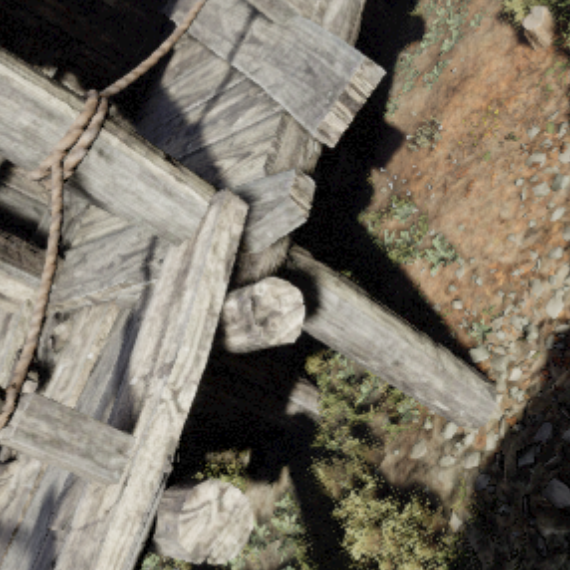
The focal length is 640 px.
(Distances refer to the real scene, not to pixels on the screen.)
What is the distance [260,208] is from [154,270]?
0.83m

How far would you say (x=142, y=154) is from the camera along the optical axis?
10.7ft

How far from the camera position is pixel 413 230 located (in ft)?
19.7

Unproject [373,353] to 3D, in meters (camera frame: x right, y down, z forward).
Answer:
(0.57, 0.43, 3.92)

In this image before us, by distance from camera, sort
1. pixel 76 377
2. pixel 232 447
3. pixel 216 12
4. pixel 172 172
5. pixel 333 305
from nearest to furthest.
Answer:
pixel 172 172 < pixel 333 305 < pixel 76 377 < pixel 216 12 < pixel 232 447

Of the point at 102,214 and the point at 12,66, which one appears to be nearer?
the point at 12,66

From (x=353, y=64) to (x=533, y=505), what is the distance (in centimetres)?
293

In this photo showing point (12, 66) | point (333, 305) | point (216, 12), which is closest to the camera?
point (12, 66)

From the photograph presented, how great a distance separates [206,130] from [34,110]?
1.52 metres

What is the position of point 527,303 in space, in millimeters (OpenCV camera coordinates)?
(1859, 148, 4624)

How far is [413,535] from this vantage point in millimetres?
4385

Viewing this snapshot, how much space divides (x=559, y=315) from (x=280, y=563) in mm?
3166

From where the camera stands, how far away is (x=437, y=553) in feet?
13.9

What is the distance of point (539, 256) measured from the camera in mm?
4721

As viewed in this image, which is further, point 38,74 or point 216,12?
point 216,12

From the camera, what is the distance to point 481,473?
14.3 ft

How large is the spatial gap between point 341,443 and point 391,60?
15.5 ft

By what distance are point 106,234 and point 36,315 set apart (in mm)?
2018

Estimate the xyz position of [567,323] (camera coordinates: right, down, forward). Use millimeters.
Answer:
(2005, 279, 4246)

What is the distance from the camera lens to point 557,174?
4.83 m

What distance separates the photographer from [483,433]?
4.48m

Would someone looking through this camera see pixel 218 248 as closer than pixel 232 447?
Yes

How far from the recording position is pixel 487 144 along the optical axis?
574cm
